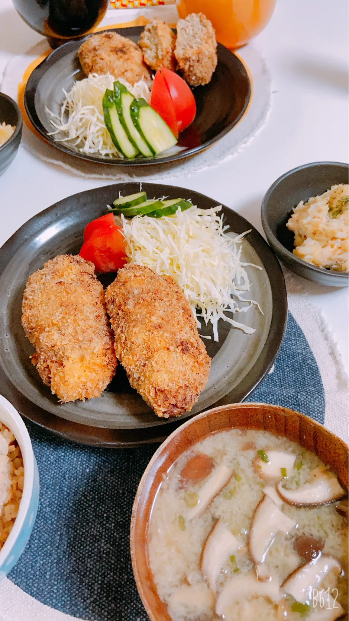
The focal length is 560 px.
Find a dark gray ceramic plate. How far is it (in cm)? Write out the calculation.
Pixel: (193, 140)
Opposite edges: (24, 93), (245, 108)
Size in pixels = √((245 - 24)² + (108 - 93)²) = 222 px
Physical size ≈ 20.9 cm
Distance = focal length · physical size / size in pixels = 560 · 20.9 / 222 = 52.7 cm
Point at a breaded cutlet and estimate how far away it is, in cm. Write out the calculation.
Pixel: (157, 339)
Opposite edges: (129, 264), (184, 411)
Size in pixels = √((184 - 129)² + (411 - 264)²) = 157 px
Physical size ≈ 10.2 cm
Distance = focal length · physical size / size in pixels = 560 · 10.2 / 157 = 36.4 cm
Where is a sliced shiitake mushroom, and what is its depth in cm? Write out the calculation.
Pixel: (266, 528)
Opposite edges: (253, 562), (275, 504)
Size in pixels = √((275 - 253)² + (562 - 504)²) = 62 px
Physical size ≈ 3.2 cm
Distance = focal length · physical size / size in pixels = 560 · 3.2 / 62 = 28.9 cm
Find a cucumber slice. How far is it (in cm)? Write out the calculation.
Pixel: (127, 120)
Opposite edges: (115, 82), (145, 156)
Size in pixels = √((145 - 115)² + (156 - 82)²) = 80 px
Physical size ≈ 7.1 cm
Distance = focal length · physical size / size in pixels = 560 · 7.1 / 80 = 49.7 cm
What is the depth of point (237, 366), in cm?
36.2
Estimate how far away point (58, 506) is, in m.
0.33
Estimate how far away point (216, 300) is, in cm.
40.1
